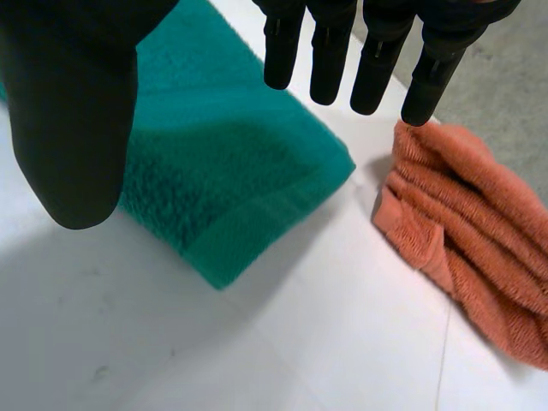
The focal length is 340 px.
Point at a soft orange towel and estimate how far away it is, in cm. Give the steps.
Pixel: (459, 216)
Edges: (437, 284), (528, 187)
Size in the image = √((528 - 437)² + (284 - 187)²) = 133 px
True size ≈ 8.4 cm
Depth = focal length × true size / size in the image = 340 × 8.4 / 133 = 21.5 cm
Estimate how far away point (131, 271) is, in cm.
12.8
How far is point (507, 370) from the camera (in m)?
0.236
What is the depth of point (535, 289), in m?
0.206
